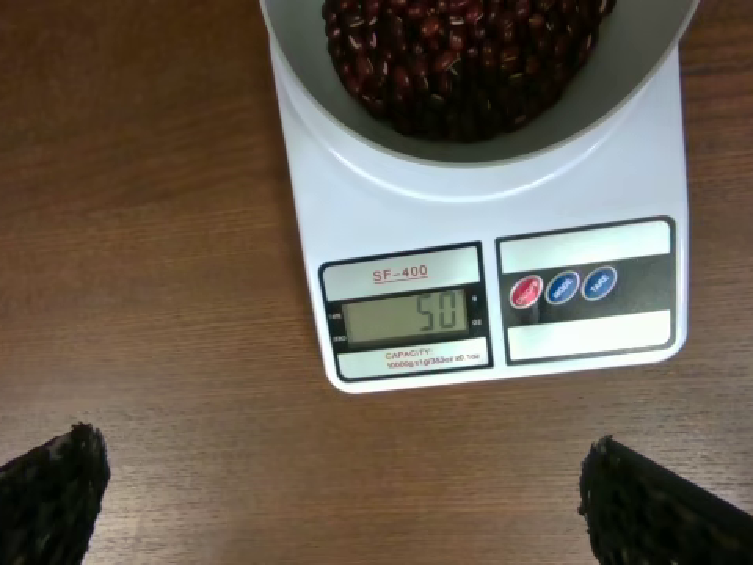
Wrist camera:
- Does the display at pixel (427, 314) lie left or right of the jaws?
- Right, no doubt.
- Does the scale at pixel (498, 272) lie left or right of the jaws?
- Right, no doubt.
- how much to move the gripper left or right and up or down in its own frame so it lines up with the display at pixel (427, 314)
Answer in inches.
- The gripper should go 1.3 inches to the right and 1.4 inches down.
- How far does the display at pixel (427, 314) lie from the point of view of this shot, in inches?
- The depth is 8.6 inches.
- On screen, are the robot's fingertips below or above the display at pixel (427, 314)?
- The robot's fingertips appear below the display at pixel (427, 314) in the shot.
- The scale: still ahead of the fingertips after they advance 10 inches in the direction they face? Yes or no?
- No
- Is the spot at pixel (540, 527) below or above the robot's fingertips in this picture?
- The spot at pixel (540, 527) appears below the robot's fingertips in the picture.
